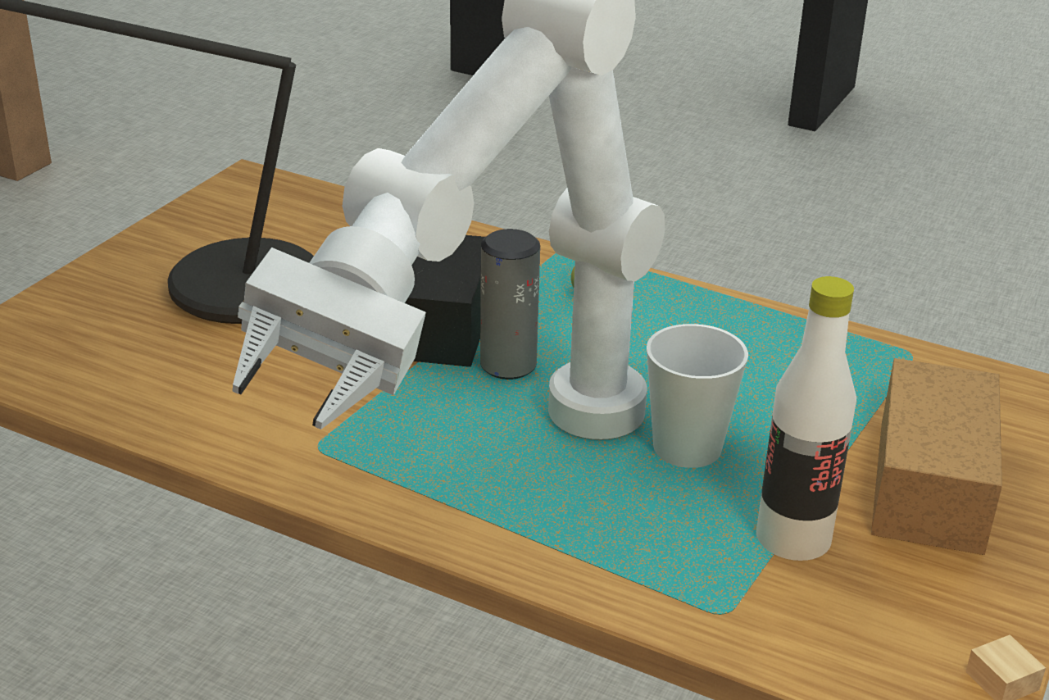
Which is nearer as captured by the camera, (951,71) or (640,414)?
(640,414)

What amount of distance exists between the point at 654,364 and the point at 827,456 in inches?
6.87

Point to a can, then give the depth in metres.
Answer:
(509, 303), 1.295 metres

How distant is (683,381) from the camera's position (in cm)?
117.7

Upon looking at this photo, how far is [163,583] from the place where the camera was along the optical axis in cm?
240.2

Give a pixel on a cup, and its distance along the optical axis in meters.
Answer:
[691, 399], 1.187 meters

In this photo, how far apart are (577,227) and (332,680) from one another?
1.257 m

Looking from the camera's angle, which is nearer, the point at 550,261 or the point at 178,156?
the point at 550,261

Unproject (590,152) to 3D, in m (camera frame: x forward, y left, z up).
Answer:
(1.105, -0.050, 0.151)

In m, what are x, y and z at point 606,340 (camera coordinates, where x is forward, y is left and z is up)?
(1.229, -0.069, 0.008)

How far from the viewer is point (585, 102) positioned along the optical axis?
107.1cm

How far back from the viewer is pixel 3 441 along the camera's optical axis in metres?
2.724

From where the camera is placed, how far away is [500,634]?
7.605 ft

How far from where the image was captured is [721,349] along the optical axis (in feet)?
4.064

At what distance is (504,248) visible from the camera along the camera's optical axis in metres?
1.278

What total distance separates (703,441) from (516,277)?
0.221 metres

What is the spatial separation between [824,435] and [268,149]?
2.042 feet

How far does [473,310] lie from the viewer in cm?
133.9

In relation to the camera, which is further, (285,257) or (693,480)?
(693,480)
